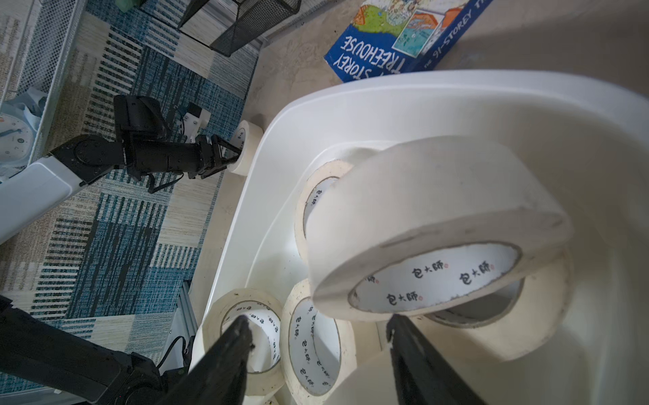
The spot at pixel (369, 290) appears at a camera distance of 145 millimeters.
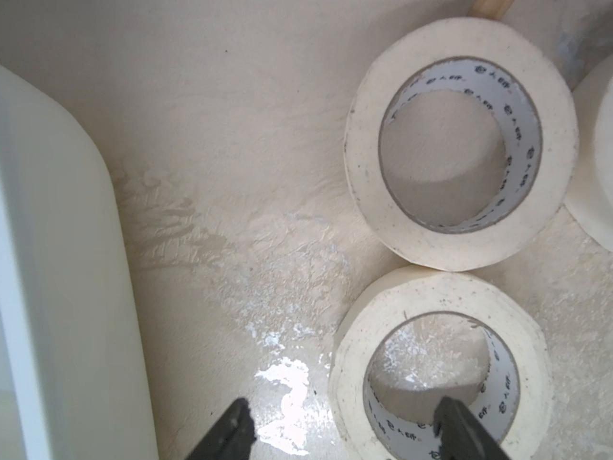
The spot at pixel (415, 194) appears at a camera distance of 191 millimeters.
